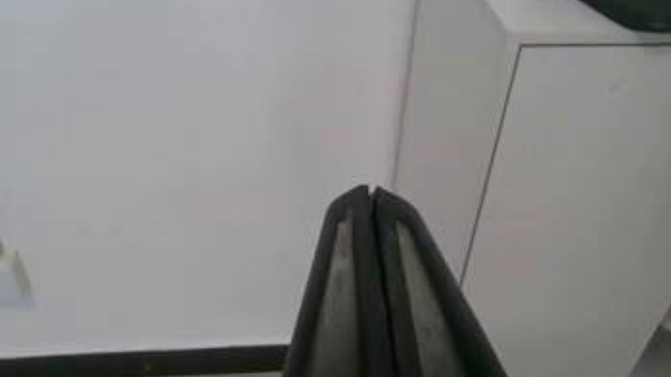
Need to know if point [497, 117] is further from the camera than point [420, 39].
no
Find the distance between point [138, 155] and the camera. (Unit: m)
0.702 m
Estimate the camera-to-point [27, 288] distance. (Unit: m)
0.795 m
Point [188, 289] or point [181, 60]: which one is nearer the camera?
point [181, 60]
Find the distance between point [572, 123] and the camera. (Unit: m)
0.438 m
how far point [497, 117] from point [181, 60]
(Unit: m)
0.352 m
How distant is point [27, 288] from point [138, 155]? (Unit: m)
0.263 m
